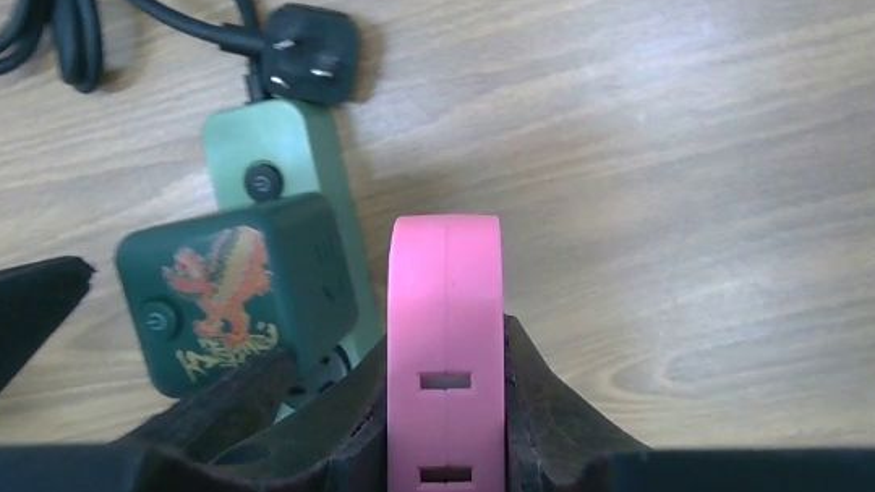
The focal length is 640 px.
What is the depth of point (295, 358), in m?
0.196
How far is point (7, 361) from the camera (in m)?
0.200
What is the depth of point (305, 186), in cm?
25.0
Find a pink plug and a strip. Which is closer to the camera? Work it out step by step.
Pink plug: pixel (446, 421), depth: about 9.1 cm
Strip: pixel (276, 148), depth: about 24.9 cm
Comparison: 9.1 < 24.9
Answer: pink plug
